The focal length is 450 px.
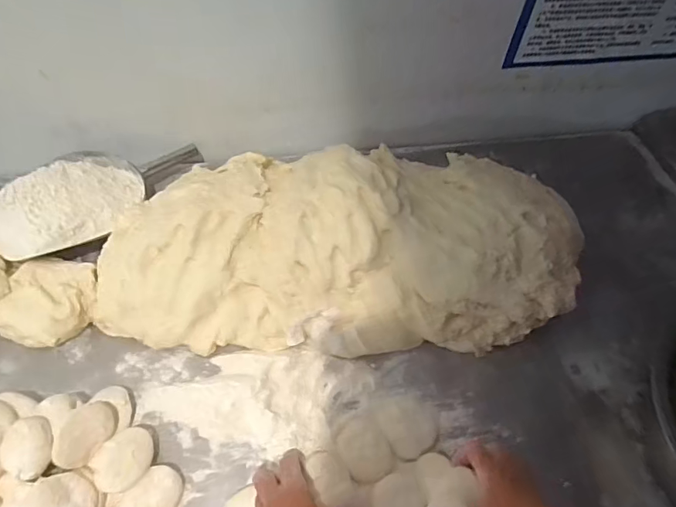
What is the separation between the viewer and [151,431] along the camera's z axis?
0.532 m

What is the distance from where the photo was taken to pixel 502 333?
0.580 metres

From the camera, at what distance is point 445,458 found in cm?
50.4

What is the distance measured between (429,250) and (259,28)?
48.0 centimetres

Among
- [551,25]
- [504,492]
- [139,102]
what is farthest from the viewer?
[139,102]

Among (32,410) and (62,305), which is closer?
(32,410)

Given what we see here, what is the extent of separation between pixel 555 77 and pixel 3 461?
3.120 ft

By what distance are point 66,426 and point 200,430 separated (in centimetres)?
13.9

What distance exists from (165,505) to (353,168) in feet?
1.473

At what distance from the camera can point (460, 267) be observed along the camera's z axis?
544 millimetres

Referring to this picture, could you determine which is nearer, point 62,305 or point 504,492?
point 504,492

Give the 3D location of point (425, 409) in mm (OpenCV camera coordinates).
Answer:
(110, 195, 557)

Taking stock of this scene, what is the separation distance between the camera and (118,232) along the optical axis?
0.604m

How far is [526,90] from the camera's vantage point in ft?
2.571

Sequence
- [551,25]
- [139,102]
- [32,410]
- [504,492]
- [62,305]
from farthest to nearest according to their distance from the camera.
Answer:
[139,102] → [551,25] → [62,305] → [32,410] → [504,492]

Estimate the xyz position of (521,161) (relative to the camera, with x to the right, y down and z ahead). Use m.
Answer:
(0.340, -0.170, 0.819)

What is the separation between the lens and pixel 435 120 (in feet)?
2.610

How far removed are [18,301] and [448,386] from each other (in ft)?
1.827

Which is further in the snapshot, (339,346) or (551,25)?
(551,25)

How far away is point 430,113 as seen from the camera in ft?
2.573

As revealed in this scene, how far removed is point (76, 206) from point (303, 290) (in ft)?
1.102

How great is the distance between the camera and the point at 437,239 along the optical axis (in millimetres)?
560

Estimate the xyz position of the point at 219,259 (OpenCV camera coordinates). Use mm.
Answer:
(-150, 7, 569)
